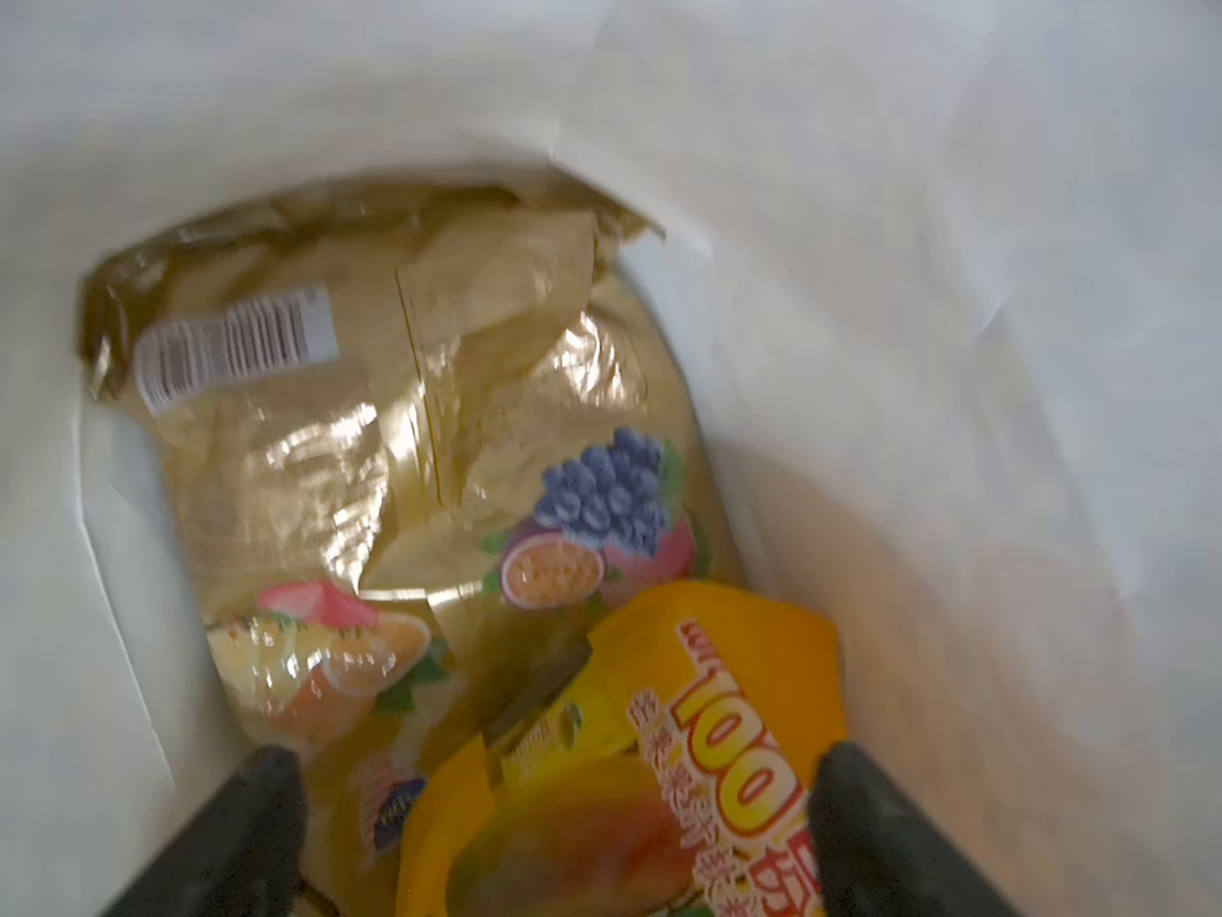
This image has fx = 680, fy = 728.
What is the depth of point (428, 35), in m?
0.13
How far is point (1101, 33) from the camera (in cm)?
8.7
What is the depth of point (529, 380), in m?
0.22
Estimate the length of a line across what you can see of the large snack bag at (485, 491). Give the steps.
Physical size ≈ 17.4 cm
Opposite edges: (200, 609), (690, 408)
Size in the image = √((690 − 200)² + (609 − 408)²) = 530 px
